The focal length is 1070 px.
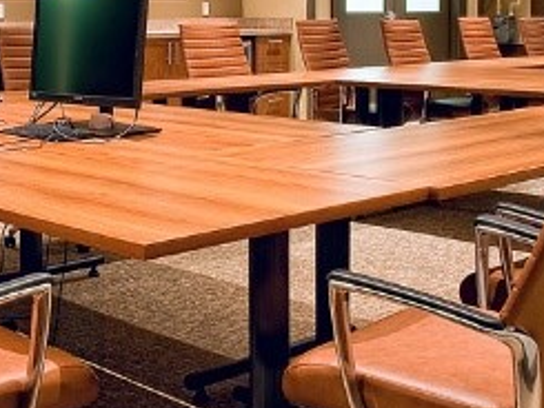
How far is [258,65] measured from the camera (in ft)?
30.6

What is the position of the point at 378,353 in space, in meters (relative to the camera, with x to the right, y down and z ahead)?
(0.20, 0.28, 2.11)

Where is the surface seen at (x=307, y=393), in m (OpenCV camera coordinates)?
(0.06, 0.35, 2.06)

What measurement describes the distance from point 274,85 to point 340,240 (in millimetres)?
3051

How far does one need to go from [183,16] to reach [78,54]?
21.3 ft

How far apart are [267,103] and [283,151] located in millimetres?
6188

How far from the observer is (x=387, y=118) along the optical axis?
6256mm

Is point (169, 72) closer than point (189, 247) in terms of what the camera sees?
No

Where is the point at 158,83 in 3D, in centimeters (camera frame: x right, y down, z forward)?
(-63, -67, 586)

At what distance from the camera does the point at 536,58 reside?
8.06 metres

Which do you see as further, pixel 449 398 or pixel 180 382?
pixel 180 382

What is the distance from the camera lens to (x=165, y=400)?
3.21m

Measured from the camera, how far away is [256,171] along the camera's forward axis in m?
2.53

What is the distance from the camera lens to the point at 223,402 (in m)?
3.18

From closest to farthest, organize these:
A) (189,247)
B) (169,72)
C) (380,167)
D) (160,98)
1. (189,247)
2. (380,167)
3. (160,98)
4. (169,72)

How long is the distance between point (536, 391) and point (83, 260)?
326cm

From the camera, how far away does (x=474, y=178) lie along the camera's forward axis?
2438 millimetres

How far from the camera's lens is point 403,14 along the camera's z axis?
1099 cm

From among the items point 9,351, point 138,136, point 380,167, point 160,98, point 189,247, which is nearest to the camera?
point 189,247

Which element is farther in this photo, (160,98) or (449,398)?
(160,98)

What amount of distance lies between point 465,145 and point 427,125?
45 cm

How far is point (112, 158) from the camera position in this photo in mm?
2801

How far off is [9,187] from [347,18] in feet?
27.2
